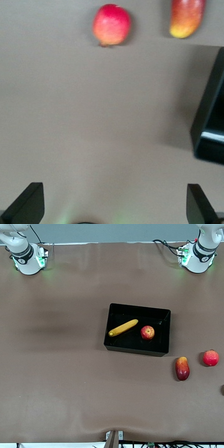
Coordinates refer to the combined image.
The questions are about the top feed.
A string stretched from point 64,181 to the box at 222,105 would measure 0.462 m.
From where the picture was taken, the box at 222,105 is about 0.556 m away.
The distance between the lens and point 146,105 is 0.580 m.
